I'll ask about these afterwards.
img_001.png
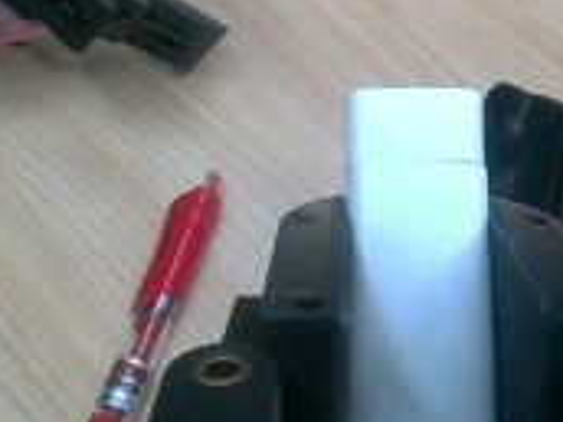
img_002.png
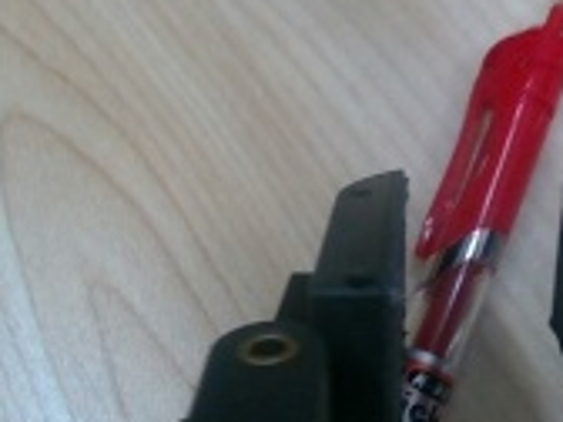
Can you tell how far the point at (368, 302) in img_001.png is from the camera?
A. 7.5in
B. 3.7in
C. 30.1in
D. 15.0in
B.
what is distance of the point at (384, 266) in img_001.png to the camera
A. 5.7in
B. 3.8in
B.
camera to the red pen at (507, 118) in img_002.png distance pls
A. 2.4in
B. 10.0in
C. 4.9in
C.
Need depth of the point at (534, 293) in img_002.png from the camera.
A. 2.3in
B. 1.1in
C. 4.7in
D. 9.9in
C.
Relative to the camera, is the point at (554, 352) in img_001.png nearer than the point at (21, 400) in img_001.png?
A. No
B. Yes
B.
